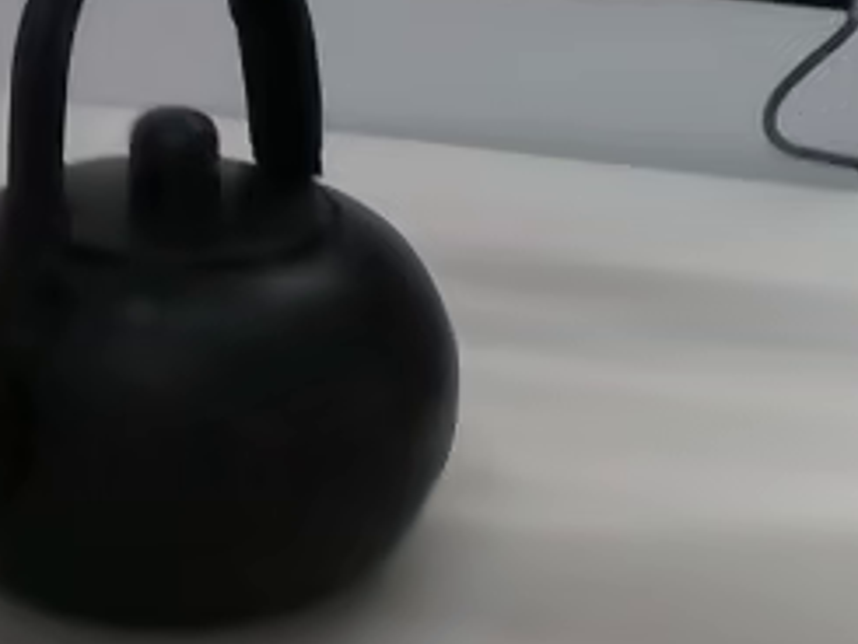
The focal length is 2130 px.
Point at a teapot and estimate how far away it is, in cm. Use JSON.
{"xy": [159, 386], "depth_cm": 44.5}
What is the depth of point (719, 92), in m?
0.815
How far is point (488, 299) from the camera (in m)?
0.690
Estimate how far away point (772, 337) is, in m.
0.668
